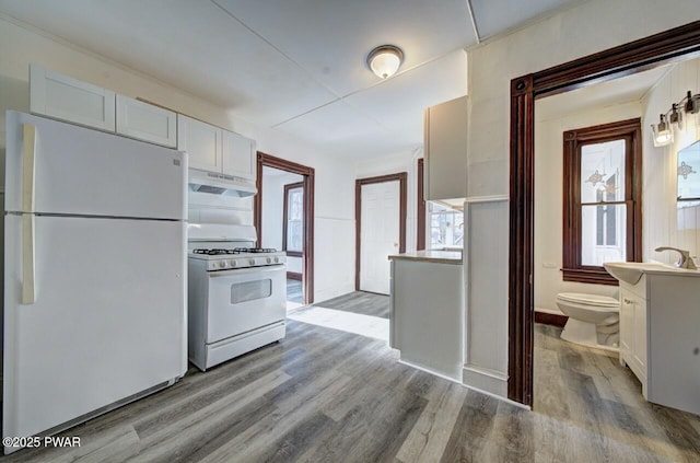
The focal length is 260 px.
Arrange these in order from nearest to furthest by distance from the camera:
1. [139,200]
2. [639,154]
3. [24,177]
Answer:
[24,177], [139,200], [639,154]

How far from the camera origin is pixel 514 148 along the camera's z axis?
65.6 inches

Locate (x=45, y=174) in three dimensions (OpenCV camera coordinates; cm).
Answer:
(-162, -30, 138)

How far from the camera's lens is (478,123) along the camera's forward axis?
183cm

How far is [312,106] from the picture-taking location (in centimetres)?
286

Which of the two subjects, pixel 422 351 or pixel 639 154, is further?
pixel 639 154

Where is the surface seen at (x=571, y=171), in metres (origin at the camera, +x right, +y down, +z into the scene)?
(2.58, -0.70, 3.03)

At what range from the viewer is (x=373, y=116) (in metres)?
3.09

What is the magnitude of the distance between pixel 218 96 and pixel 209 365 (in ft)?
8.28

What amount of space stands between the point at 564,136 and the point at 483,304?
8.58 ft

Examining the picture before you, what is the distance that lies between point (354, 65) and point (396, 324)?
2214 millimetres

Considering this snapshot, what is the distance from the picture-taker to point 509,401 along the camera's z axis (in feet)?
5.55

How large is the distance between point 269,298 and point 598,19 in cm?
305

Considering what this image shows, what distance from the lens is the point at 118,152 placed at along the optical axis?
1621 millimetres

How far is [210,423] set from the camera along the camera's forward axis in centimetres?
153

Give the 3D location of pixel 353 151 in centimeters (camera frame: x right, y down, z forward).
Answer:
(7, -136, 441)

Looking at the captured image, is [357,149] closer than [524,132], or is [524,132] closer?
[524,132]

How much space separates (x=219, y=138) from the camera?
2.61 metres

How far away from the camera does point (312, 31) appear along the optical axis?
177 cm

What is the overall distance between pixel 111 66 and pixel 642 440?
4.35 m

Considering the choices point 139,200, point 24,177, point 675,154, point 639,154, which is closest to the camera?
point 24,177

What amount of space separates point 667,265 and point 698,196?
0.57 metres

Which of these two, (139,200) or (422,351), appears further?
(422,351)
